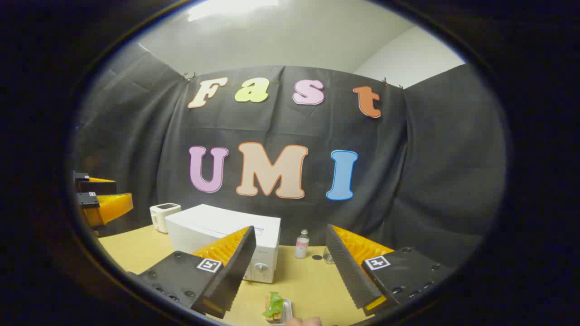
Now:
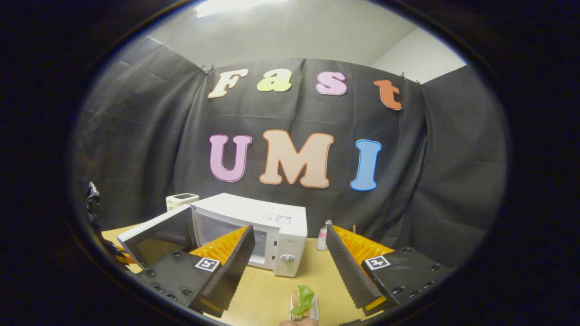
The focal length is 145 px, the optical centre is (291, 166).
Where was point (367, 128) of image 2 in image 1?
[343, 138]
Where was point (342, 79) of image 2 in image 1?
[320, 88]
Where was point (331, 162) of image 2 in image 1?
[306, 173]
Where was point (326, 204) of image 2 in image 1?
[302, 215]
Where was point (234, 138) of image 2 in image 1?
[212, 150]
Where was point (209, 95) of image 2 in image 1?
[189, 105]
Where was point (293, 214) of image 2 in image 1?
[267, 225]
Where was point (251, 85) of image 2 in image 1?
[229, 95]
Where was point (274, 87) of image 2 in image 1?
[251, 97]
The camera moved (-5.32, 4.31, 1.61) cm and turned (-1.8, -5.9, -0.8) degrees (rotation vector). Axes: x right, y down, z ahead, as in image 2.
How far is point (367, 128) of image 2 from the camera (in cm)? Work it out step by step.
In image 1: (343, 138)
Lens distortion: too large to triangulate
Depth by eye ≈ 70.7 cm
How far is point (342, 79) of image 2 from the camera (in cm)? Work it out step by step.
In image 1: (320, 88)
Lens distortion: too large to triangulate
Depth by eye ≈ 72.5 cm
